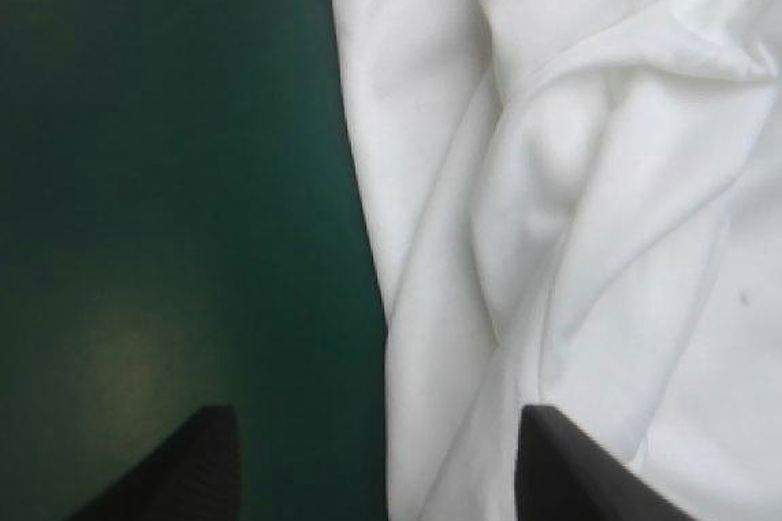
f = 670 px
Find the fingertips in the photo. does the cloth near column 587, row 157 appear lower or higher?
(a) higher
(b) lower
a
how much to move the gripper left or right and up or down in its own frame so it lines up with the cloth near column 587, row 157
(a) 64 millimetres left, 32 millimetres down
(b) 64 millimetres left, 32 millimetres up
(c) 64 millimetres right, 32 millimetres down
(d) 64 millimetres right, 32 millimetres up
d
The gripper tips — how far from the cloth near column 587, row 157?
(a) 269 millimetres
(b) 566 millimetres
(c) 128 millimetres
c
